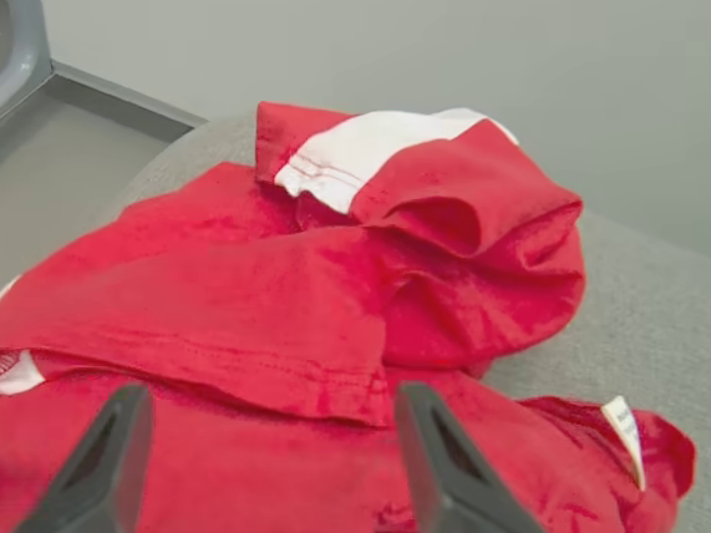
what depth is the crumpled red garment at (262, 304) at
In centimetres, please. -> Approximately 20.1 centimetres.
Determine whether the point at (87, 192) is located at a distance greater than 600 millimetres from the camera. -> Yes.
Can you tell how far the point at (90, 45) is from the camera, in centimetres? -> Approximately 80.9 centimetres.
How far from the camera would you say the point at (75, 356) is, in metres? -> Approximately 0.159 metres.
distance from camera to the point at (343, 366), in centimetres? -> Approximately 19.3 centimetres.
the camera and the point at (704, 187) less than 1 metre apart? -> Yes.
